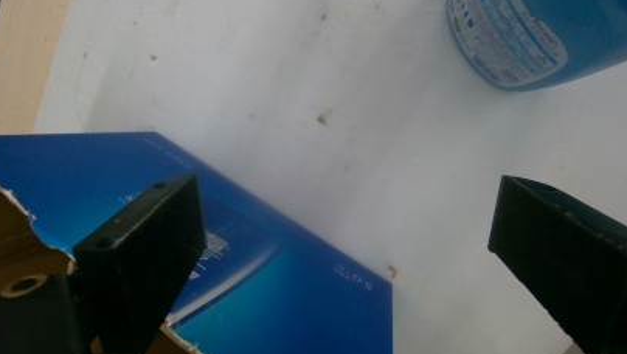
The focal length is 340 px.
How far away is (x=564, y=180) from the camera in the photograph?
23.9 centimetres

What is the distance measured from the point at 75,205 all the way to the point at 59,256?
0.414 ft

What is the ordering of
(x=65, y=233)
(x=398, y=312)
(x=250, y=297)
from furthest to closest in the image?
(x=398, y=312)
(x=250, y=297)
(x=65, y=233)

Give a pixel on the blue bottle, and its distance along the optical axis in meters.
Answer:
(526,39), 0.151 meters

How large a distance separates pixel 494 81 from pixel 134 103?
291 mm

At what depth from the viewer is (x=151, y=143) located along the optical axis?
0.890ft

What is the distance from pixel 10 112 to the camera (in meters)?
0.332

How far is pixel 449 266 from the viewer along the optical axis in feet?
0.877

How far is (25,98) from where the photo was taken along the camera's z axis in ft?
1.064

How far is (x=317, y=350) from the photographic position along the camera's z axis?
0.165 metres

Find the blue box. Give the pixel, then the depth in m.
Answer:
(280,301), 0.183 m

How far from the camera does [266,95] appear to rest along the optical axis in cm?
27.2

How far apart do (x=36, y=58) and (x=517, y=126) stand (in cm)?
41.7

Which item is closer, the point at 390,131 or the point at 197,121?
the point at 390,131

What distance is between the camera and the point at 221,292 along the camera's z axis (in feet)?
0.542

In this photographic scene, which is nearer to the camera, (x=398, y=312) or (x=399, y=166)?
(x=399, y=166)

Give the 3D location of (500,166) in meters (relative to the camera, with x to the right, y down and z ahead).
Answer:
(0.137, -0.007, 0.246)

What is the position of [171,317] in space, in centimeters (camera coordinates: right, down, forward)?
(-5.8, 5.7, 13.7)

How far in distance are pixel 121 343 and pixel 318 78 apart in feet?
0.737
